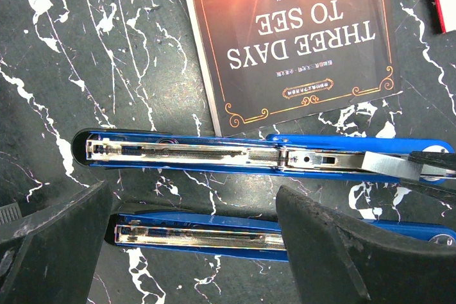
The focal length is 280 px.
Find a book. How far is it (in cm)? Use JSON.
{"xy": [296, 55], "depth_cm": 19.6}
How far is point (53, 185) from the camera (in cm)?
20.9
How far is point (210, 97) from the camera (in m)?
0.190
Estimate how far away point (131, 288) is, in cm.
22.4
